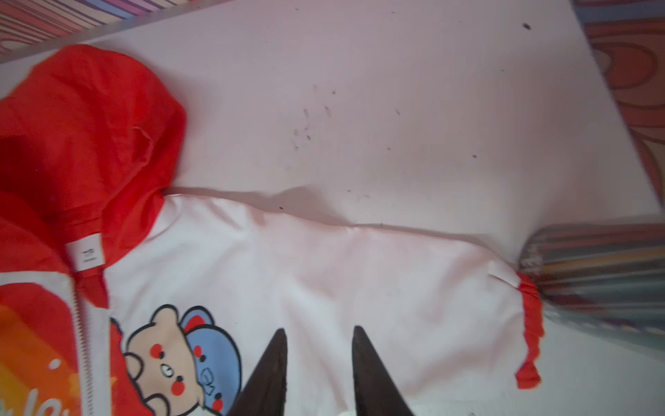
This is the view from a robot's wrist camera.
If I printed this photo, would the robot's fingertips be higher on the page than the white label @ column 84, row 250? no
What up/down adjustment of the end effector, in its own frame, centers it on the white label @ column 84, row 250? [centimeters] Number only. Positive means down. 5.7
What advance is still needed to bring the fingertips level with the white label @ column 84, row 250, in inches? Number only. 5.3
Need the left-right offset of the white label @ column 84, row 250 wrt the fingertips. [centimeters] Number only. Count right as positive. -25.0
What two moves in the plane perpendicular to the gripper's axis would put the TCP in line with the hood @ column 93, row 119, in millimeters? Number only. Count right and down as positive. [-262, -54]
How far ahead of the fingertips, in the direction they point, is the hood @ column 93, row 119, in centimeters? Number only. 21.3
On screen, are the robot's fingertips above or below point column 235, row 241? below
